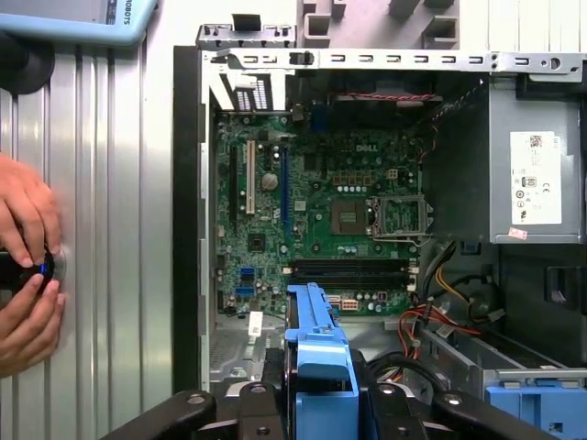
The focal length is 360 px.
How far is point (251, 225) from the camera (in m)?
0.435
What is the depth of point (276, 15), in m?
0.454
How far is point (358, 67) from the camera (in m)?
0.282
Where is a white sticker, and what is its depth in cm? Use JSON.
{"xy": [537, 199], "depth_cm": 30.1}
